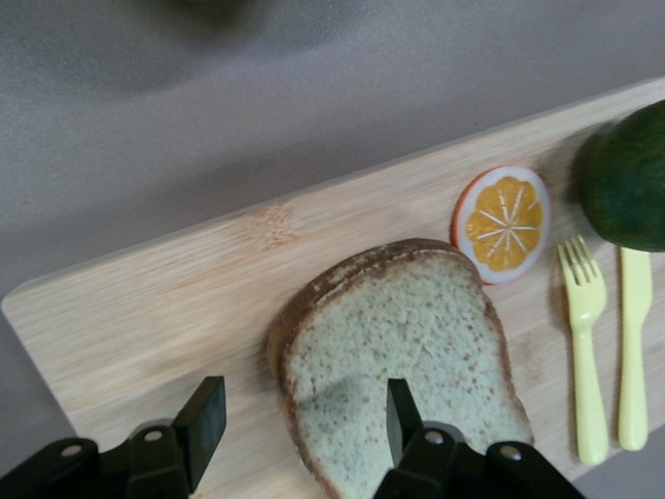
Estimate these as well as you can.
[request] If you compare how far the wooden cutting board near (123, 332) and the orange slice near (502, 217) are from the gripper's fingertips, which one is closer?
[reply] wooden cutting board
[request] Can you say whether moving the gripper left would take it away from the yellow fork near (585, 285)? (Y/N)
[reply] Y
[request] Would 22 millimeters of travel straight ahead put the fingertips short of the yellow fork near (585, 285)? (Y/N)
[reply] Y
